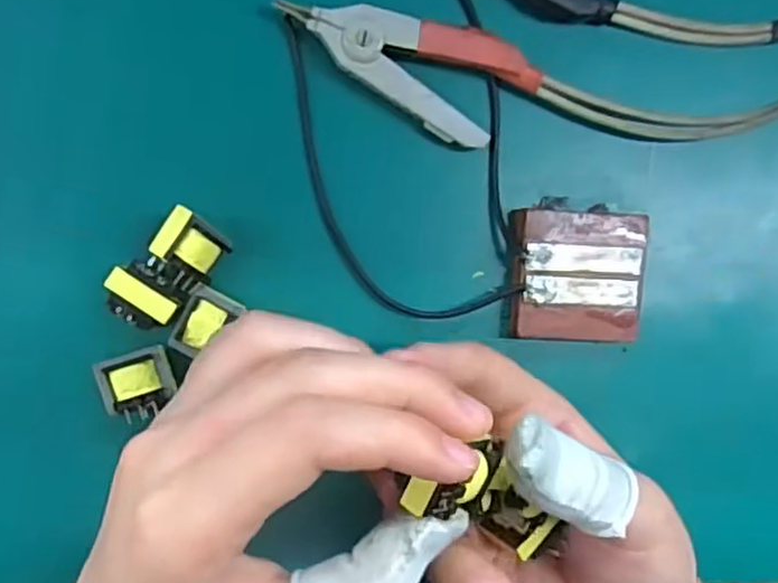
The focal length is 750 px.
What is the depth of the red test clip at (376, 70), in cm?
27.0
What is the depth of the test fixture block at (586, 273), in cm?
28.7
